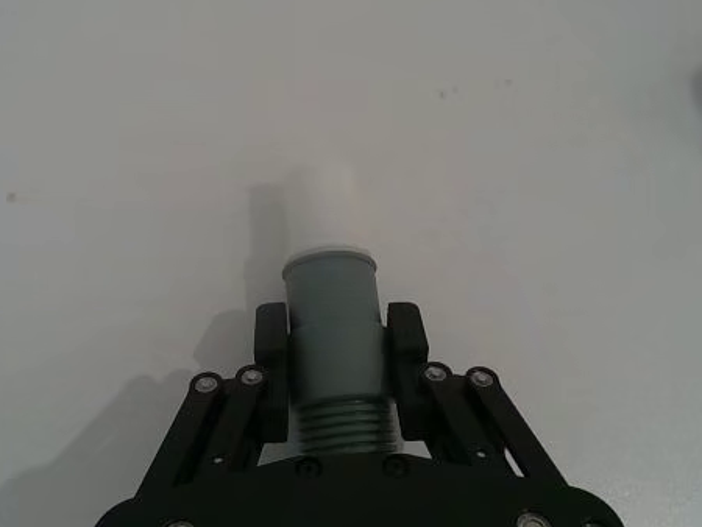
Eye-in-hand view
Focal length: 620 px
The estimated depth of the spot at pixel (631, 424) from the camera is 19 cm.
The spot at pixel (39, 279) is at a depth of 19 cm.
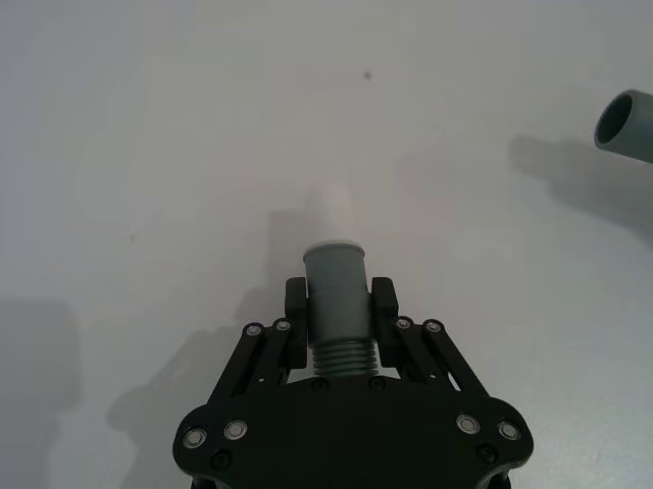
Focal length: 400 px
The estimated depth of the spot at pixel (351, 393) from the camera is 12 cm.
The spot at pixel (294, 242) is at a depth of 21 cm.
